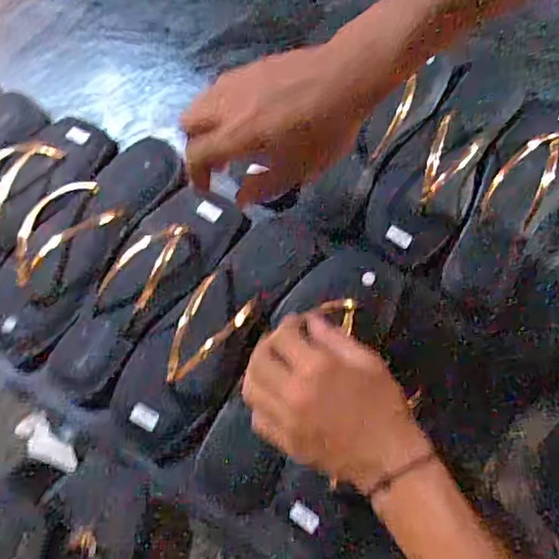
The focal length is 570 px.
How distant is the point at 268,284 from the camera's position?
0.56 m

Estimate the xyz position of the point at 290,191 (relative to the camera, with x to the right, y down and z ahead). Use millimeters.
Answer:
(12, -91, 588)

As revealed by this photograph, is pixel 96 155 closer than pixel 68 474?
No

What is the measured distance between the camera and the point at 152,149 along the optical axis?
62.3 cm

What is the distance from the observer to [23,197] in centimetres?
60.8

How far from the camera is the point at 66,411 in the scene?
1.822 ft

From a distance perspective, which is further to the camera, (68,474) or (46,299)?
(46,299)

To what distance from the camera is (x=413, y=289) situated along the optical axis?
573mm

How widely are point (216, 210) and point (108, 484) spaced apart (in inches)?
10.79

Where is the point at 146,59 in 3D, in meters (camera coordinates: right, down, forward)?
(-0.153, -0.255, 0.669)

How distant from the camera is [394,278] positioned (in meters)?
0.57

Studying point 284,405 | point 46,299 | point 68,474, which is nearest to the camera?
point 284,405

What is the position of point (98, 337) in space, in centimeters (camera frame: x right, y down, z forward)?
(-17.5, 5.6, 56.7)

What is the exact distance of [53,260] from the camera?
1.874 feet

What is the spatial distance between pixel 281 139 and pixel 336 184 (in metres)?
0.08

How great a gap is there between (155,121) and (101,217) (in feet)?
0.44

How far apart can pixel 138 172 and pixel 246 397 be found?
0.986 ft

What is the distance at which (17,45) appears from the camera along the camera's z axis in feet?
2.37

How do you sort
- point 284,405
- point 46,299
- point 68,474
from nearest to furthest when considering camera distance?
point 284,405 → point 68,474 → point 46,299

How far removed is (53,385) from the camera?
56.6cm

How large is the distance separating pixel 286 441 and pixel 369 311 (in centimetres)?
22.2

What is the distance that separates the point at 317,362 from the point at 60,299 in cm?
31.5

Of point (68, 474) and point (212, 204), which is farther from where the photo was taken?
point (212, 204)
